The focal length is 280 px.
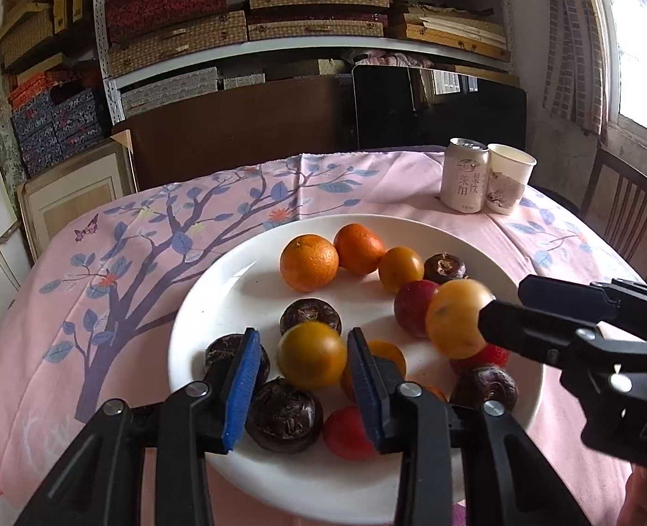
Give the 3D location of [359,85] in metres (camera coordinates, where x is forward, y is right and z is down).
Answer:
(0.876, 0.142, -0.638)

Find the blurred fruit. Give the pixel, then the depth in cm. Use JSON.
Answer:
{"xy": [459, 318], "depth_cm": 12.7}

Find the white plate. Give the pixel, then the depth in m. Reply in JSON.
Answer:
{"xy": [233, 286], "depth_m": 0.224}

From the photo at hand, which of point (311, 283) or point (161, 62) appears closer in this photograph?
point (311, 283)

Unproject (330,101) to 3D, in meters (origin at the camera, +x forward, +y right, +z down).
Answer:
(0.951, 0.035, -0.609)

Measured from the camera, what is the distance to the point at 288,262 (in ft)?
0.710

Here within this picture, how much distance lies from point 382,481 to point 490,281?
0.173m

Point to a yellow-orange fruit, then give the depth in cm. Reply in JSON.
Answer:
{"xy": [312, 355], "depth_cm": 13.6}

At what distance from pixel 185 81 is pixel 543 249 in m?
1.162

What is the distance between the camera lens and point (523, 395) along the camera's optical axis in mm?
123

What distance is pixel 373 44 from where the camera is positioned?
0.885 m

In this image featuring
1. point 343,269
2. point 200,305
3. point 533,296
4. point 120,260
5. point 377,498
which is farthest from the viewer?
point 120,260

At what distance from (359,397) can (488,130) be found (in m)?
1.415

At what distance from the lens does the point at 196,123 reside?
2.880 ft

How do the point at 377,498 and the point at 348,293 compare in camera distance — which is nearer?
the point at 377,498

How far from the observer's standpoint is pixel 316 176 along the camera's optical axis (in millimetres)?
432

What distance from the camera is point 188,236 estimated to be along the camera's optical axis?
327mm

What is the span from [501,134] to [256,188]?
4.254ft

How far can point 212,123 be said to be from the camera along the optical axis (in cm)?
89.6

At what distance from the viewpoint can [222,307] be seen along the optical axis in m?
0.208
